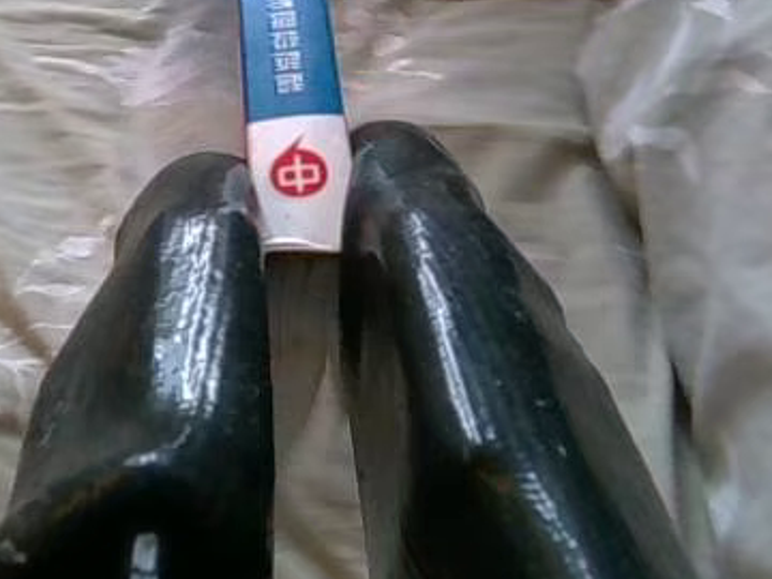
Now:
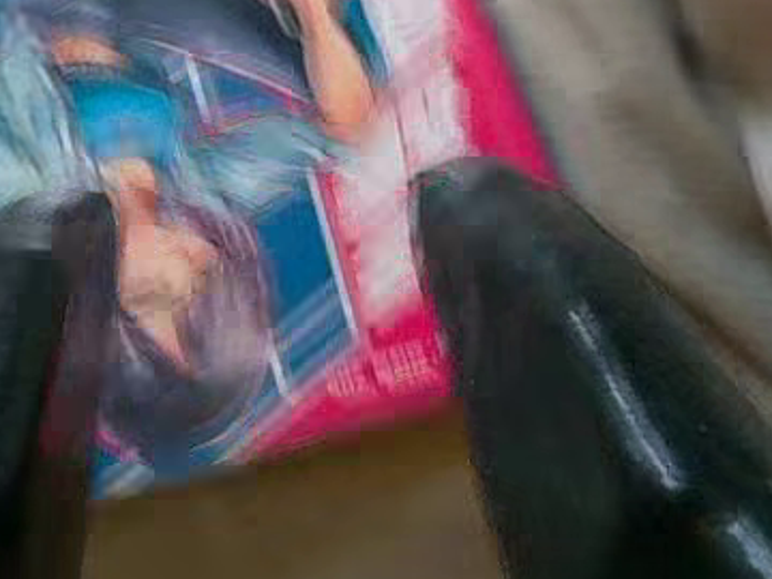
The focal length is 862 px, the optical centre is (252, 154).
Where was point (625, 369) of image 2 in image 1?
on the gripper
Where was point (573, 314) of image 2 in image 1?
on the gripper
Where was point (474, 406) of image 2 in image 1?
on the gripper
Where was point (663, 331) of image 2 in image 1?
on the gripper
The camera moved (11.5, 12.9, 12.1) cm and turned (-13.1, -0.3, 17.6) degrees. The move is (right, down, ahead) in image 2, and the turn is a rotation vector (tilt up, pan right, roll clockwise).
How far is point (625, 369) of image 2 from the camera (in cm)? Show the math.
Same point in image 1: it moves with the camera, so can't triangulate
Depth ≈ 6.2 cm
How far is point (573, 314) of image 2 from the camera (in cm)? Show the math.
Same point in image 1: it moves with the camera, so can't triangulate
Depth ≈ 6.7 cm
